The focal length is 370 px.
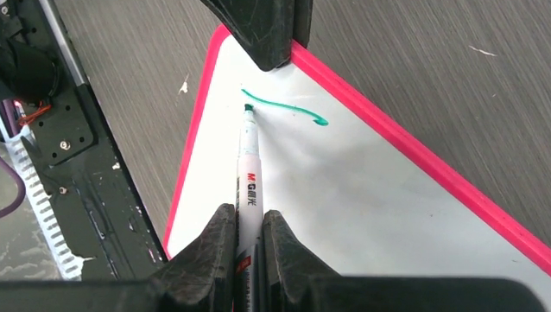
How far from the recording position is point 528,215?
348mm

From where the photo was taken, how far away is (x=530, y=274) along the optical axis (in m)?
0.135

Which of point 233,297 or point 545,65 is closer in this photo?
point 233,297

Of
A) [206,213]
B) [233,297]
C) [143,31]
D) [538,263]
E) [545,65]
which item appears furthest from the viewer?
[143,31]

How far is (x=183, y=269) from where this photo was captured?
83mm

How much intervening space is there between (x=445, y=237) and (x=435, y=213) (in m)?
0.012

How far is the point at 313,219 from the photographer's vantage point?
198 millimetres

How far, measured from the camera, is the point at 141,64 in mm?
411

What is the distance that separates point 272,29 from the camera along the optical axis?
5.45 inches

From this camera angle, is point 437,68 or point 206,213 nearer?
point 206,213

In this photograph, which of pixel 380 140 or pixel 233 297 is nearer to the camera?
pixel 233 297

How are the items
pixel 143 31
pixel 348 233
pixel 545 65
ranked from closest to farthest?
pixel 348 233
pixel 545 65
pixel 143 31

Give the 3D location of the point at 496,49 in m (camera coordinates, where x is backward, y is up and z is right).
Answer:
(-0.354, 0.097, 0.202)

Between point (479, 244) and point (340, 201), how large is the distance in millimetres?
59

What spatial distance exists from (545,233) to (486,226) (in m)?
0.273

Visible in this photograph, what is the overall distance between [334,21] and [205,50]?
0.136m

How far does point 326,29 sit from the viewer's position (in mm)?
379

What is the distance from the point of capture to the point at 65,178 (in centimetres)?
42.0

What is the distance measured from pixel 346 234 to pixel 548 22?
0.306 m

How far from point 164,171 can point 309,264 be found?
13.47 inches

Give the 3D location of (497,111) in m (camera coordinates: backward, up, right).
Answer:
(-0.353, 0.041, 0.204)

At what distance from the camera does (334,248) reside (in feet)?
0.659

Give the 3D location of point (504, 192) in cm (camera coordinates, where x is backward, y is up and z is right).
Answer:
(-35.1, -3.4, 21.1)
